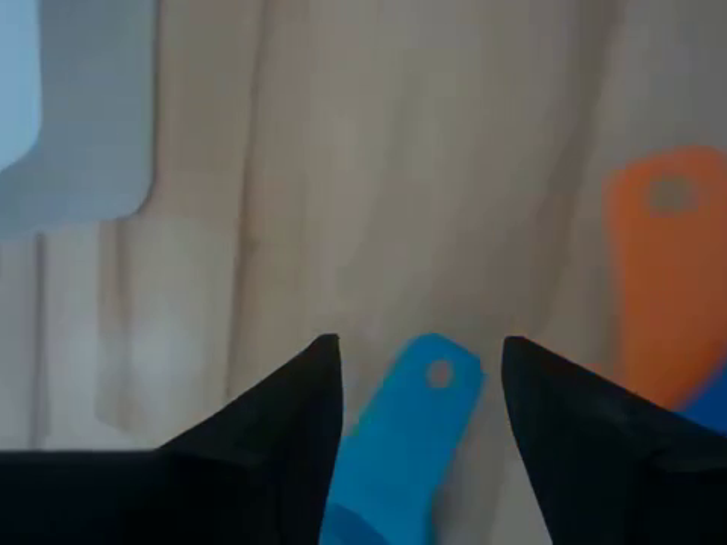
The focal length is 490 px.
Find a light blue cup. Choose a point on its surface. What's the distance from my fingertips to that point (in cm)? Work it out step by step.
Where the fingertips would meet: at (432, 363), depth ≈ 11.0 cm
Light blue cup: at (406, 432), depth ≈ 16.3 cm
Forward = object depth - fingertip depth = 16.3 - 11.0 = 5.3 cm
Right of the fingertips ≈ -0.4 cm
Down from the fingertips ≈ 3.2 cm
Total distance = √(forward² + right² + down²) = √(5.3² + (-0.4)² + 3.2²) = 6.2 cm
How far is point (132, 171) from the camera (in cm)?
22.0
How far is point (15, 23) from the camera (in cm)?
24.5
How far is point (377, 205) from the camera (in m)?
0.189
